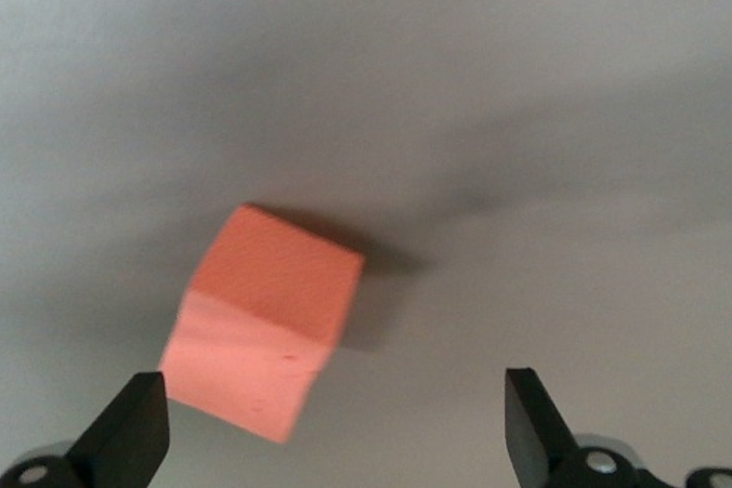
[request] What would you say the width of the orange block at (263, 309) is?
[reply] about 5.8 cm
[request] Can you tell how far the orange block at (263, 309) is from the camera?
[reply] about 21.4 cm
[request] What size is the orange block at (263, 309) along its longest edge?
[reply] about 8.2 cm
